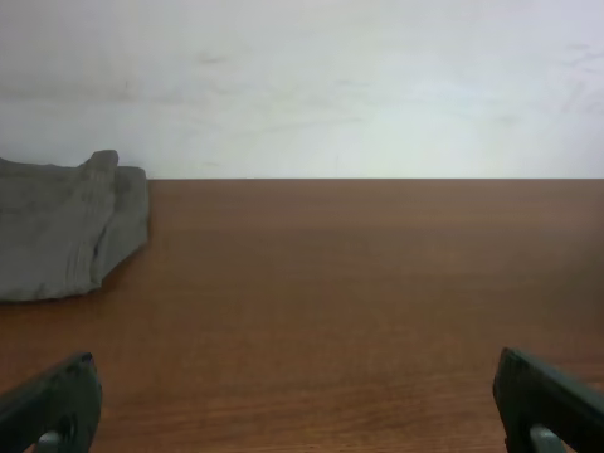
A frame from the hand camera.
- the spot at pixel 132,405 depth estimate (centimetres): 28.1
- which nearer the spot at pixel 25,25 vs the spot at pixel 240,397: spot at pixel 240,397
- camera range to the pale wall at 400,88 (centimetres): 58.7
- far object the spot at pixel 183,152 vs the spot at pixel 103,381: spot at pixel 183,152
- depth at the spot at pixel 287,428 (centimetres): 27.2
- viewer distance to the spot at pixel 25,357 (centimetres): 31.0
- range the pale wall at 400,88 to the spot at pixel 132,405 (centimetres): 51.5
